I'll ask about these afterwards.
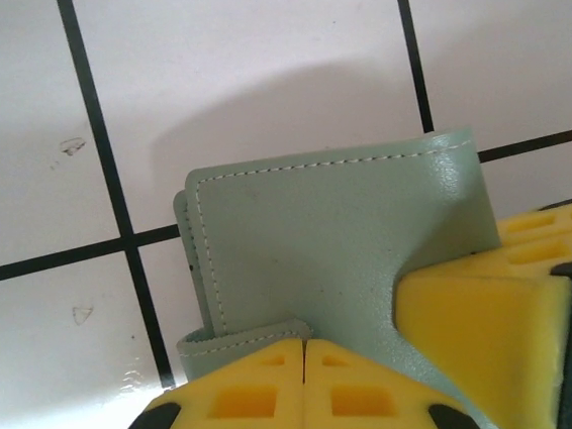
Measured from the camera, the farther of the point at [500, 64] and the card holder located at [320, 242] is the point at [500, 64].
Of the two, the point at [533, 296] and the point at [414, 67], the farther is the point at [414, 67].
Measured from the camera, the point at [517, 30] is thirteen centimetres away.
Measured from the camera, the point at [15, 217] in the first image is eleven centimetres away.
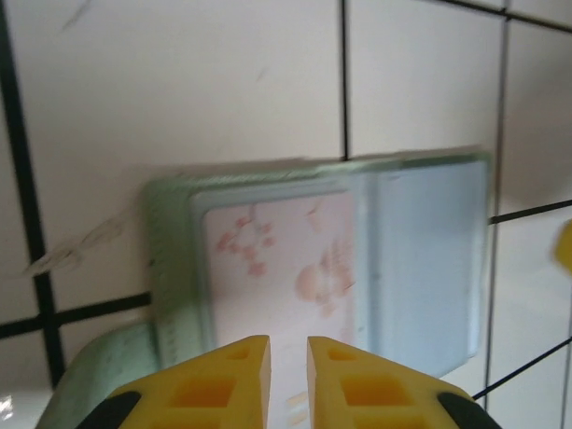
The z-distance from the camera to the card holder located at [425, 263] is sixteen centimetres.
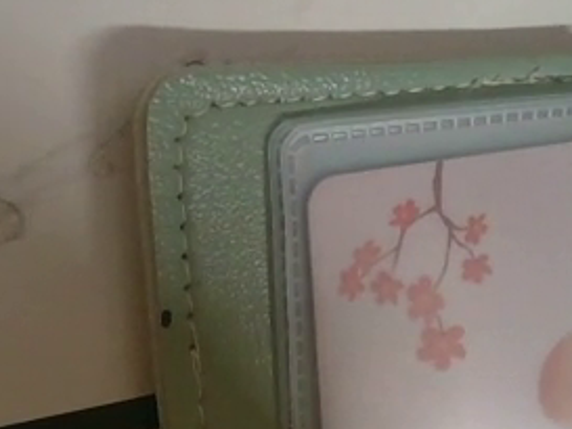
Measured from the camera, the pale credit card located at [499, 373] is ten centimetres away.
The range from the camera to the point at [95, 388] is eight centimetres.
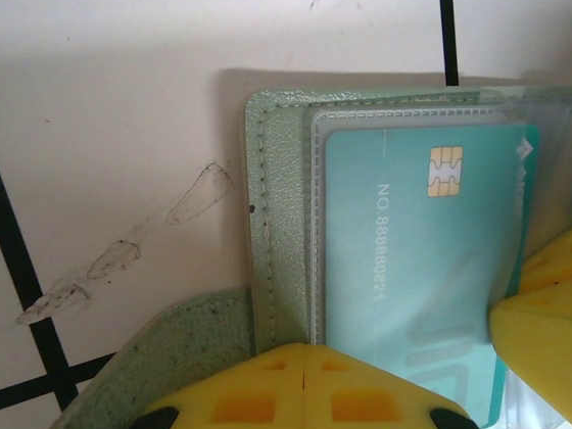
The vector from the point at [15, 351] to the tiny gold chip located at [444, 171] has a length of nine centimetres.
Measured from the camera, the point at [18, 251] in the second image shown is nine centimetres away.
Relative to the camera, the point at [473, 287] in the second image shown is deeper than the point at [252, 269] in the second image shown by six centimetres.
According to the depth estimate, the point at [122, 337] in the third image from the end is ten centimetres from the camera.
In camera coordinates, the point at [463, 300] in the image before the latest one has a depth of nine centimetres.
